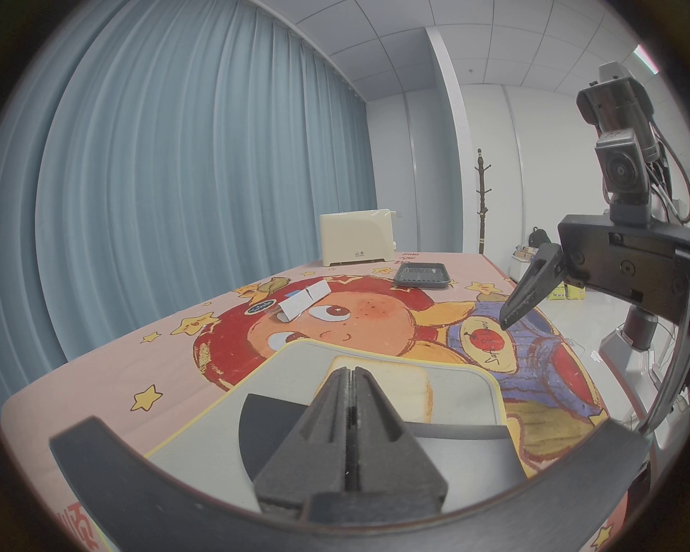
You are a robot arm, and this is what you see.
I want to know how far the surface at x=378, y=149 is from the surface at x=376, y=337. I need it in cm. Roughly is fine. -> Approximately 308 cm.
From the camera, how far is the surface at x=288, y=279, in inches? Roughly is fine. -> Approximately 18 in.
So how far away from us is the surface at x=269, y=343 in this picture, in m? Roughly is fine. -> Approximately 0.20 m.
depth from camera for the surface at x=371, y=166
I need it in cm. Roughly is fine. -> Approximately 252 cm.
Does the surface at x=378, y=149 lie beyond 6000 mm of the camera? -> No.
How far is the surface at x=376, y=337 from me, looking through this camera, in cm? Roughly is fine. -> Approximately 20 cm.
